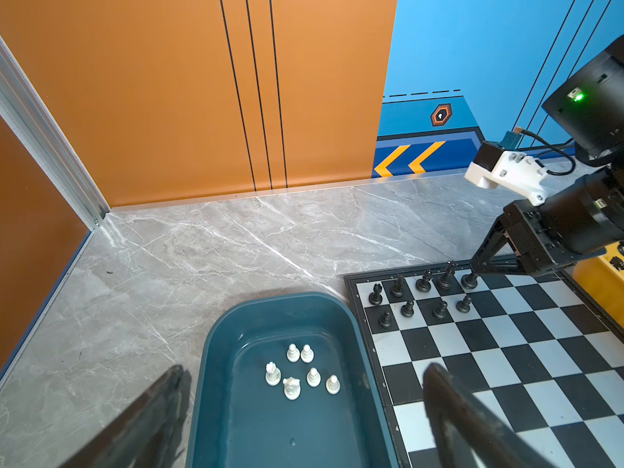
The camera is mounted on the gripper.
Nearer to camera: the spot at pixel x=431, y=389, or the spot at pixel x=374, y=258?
The spot at pixel x=431, y=389.
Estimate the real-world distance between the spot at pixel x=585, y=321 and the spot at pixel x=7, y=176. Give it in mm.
823 mm.
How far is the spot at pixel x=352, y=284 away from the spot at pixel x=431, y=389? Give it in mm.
283 mm.
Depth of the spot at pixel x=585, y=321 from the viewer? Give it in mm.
335 mm.
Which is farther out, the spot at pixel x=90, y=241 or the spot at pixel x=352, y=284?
The spot at pixel x=90, y=241.
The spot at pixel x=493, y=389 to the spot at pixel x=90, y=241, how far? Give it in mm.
644 mm.
